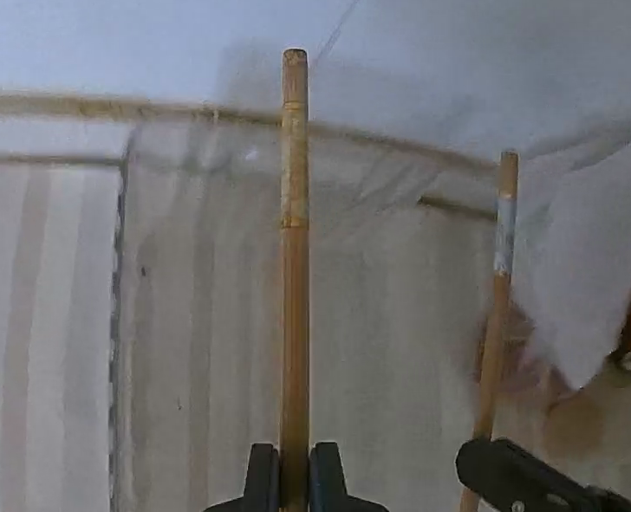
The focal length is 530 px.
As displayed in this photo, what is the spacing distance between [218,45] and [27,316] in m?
0.17

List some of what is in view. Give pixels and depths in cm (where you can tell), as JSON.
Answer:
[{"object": "bamboo chopstick", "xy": [295, 287], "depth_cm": 12.4}, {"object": "clear tray", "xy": [199, 295]}]

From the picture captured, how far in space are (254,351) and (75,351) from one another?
9.5 cm

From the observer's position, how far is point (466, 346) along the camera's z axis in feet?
1.08

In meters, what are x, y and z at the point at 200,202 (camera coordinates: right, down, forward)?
(-0.064, -0.031, 0.292)

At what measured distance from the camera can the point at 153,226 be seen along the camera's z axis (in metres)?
0.28

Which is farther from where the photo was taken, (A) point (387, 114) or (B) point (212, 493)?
(A) point (387, 114)

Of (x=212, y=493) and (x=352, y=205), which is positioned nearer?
(x=212, y=493)

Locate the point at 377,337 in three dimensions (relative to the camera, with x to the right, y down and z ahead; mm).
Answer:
(37, 47, 307)

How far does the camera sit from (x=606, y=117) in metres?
0.25

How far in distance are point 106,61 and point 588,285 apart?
0.830ft

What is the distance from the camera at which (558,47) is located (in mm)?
207

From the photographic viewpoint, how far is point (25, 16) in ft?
0.60

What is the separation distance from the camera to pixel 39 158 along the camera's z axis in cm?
26.8

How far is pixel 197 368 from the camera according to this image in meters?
0.27

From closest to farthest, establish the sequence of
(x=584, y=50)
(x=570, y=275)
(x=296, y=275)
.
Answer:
1. (x=296, y=275)
2. (x=584, y=50)
3. (x=570, y=275)

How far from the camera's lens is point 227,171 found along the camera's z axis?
11.65 inches

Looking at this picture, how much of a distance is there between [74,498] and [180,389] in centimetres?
8.1
